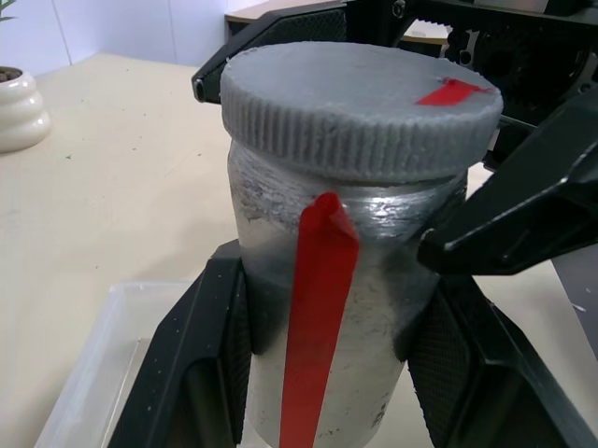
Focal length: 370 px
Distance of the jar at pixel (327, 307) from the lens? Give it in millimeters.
The camera is 64 mm from the jar at pixel (327, 307).
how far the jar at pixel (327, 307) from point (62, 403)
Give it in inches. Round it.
Somewhere around 8 in.
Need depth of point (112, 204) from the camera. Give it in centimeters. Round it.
36 cm, roughly.
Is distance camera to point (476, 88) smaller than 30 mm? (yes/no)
No
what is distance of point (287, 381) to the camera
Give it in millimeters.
Somewhere near 77 mm.
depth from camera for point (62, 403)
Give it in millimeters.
Looks like 194 mm.
